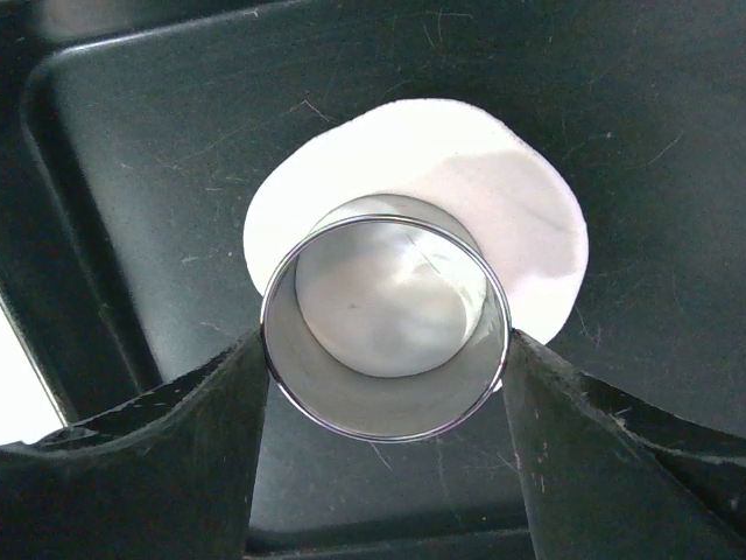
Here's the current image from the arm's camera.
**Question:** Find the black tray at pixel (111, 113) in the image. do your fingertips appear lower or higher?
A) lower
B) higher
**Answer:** A

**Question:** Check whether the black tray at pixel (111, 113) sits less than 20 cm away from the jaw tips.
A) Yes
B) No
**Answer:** A

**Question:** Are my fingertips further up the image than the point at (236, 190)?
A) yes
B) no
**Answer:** B

